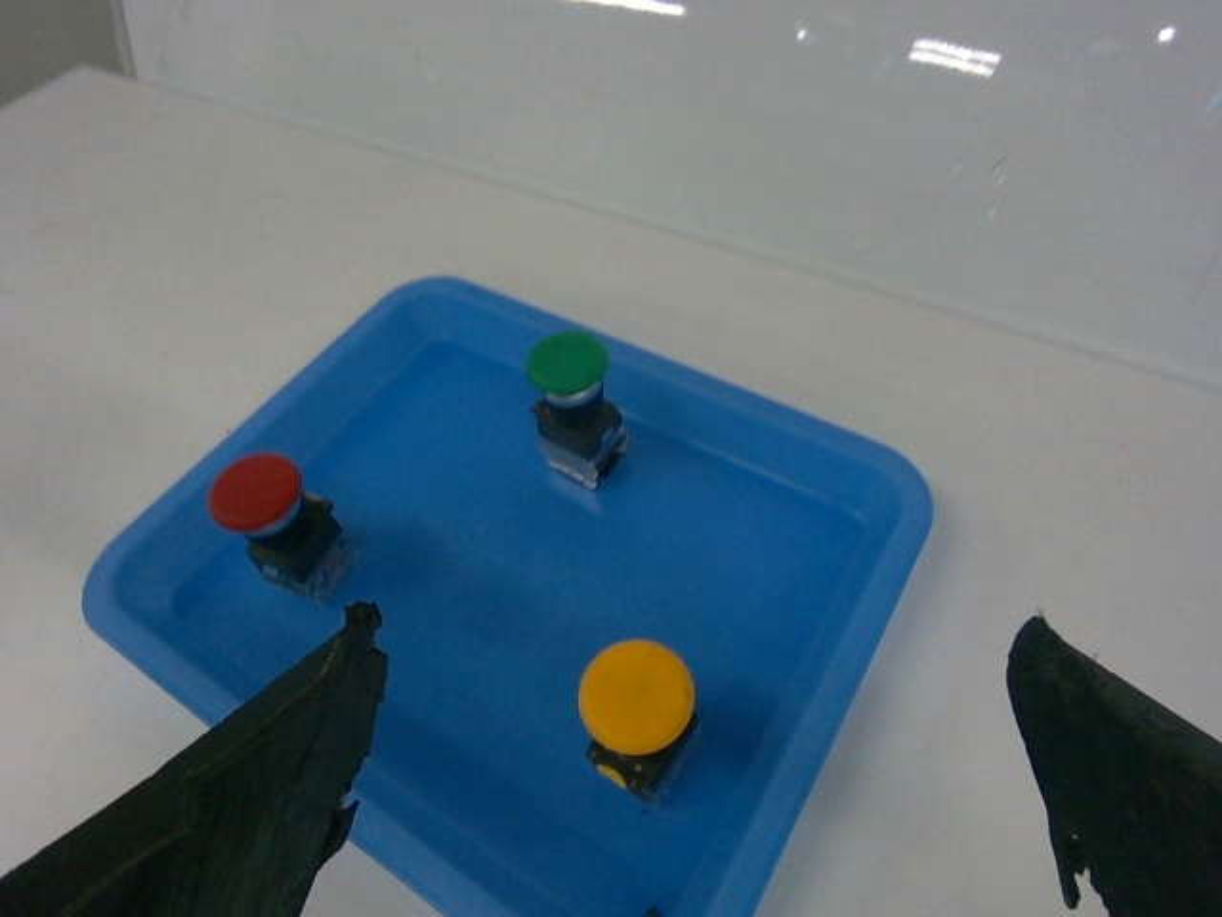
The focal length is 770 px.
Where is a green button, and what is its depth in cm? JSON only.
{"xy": [571, 362], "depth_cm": 34.2}
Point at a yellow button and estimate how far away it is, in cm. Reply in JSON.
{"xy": [638, 700], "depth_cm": 24.9}
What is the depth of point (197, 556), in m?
0.382
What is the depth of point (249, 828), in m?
0.071
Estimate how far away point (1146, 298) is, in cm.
40.9
